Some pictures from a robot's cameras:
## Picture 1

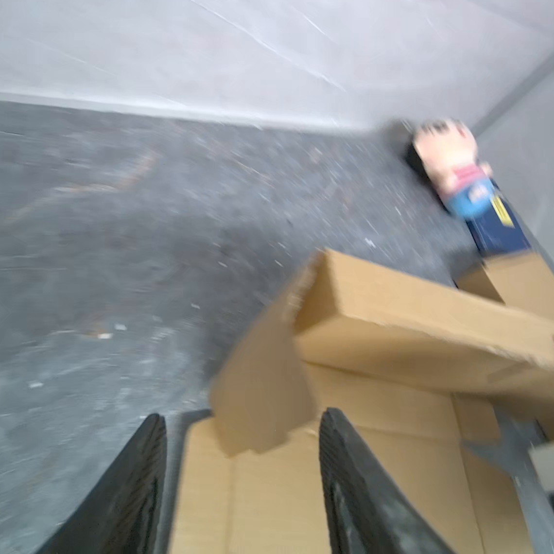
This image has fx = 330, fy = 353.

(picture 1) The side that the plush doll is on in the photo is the right.
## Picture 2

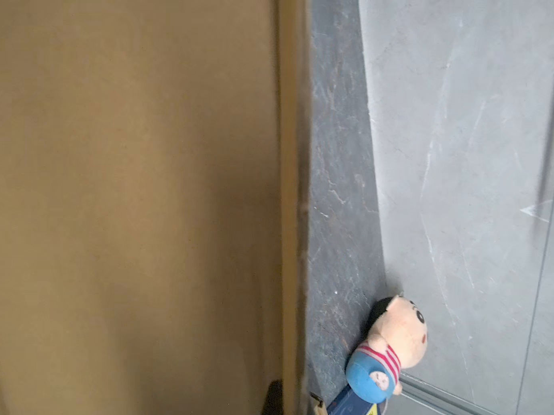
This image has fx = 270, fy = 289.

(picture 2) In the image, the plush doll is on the right.
